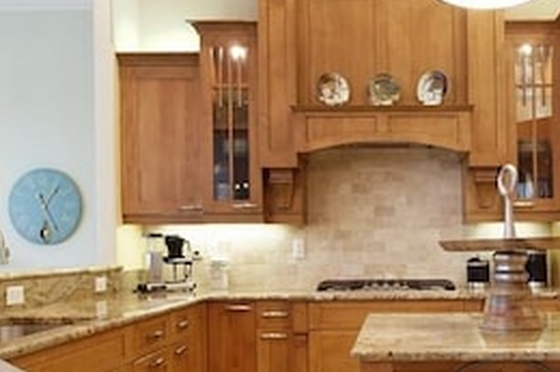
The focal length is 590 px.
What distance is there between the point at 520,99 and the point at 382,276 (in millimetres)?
1465

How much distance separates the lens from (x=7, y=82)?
6.10 m

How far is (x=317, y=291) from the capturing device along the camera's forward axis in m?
3.67

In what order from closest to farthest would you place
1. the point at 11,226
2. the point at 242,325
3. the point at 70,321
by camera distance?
1. the point at 70,321
2. the point at 242,325
3. the point at 11,226

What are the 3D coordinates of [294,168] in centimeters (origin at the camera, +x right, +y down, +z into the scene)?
(11, -9, 383)

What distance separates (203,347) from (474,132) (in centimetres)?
215

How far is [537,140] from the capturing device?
3.71m

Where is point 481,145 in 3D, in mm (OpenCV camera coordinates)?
(1284, -244, 3667)

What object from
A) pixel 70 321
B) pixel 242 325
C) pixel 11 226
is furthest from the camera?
pixel 11 226

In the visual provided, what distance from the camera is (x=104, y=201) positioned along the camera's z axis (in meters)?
3.88

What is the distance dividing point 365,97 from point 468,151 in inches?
29.6

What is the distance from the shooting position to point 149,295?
11.8 ft

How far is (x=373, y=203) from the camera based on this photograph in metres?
4.09

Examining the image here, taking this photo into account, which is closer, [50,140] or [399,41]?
[399,41]

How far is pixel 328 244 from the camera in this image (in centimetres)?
411

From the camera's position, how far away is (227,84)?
4021 mm

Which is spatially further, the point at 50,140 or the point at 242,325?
the point at 50,140

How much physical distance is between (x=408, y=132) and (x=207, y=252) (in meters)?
1.63

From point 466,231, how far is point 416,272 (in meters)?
0.45

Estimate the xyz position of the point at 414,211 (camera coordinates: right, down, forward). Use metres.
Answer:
(0.96, 0.19, 4.05)

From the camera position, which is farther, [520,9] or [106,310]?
[520,9]

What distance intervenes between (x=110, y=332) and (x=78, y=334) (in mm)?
321

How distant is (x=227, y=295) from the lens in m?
3.60
